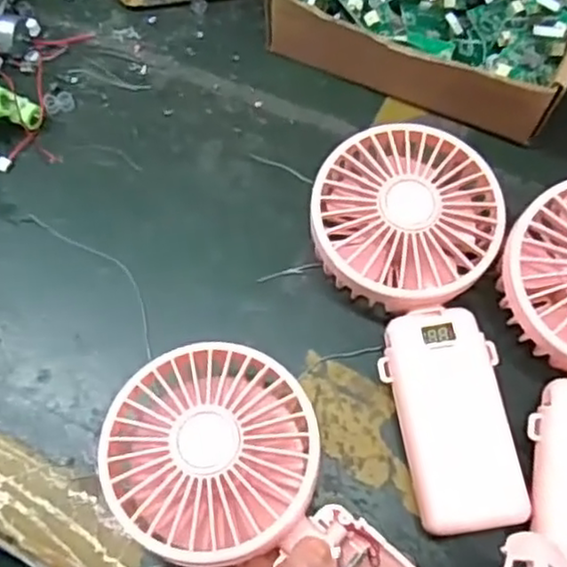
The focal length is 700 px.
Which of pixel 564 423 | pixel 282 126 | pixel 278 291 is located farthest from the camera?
pixel 282 126

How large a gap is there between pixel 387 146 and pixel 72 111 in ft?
0.609

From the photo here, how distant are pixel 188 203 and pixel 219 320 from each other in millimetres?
69

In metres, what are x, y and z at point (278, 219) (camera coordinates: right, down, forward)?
(-0.003, -0.034, 0.373)

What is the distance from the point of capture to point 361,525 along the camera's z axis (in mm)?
286

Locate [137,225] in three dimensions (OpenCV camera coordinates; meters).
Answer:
(-0.078, -0.031, 0.368)

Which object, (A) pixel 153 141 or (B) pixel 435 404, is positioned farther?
(A) pixel 153 141

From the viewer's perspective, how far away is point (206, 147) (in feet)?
1.270

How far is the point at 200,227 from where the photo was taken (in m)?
0.369

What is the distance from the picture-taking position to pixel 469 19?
1.248 ft

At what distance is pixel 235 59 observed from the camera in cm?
41.3

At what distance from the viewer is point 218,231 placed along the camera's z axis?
36.9 cm

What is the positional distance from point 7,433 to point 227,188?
0.544 ft

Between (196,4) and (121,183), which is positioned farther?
(196,4)

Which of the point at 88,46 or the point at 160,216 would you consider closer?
the point at 160,216

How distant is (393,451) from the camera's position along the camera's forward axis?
0.328 m

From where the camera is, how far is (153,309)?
35.2 centimetres

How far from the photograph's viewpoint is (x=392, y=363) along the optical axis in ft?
1.054

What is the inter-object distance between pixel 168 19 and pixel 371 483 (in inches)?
11.54

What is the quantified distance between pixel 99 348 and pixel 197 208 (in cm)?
9.1

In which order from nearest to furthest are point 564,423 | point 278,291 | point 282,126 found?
point 564,423 → point 278,291 → point 282,126

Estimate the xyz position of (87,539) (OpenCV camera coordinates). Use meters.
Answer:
(-0.088, 0.114, 0.311)

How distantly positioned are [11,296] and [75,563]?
0.135 meters
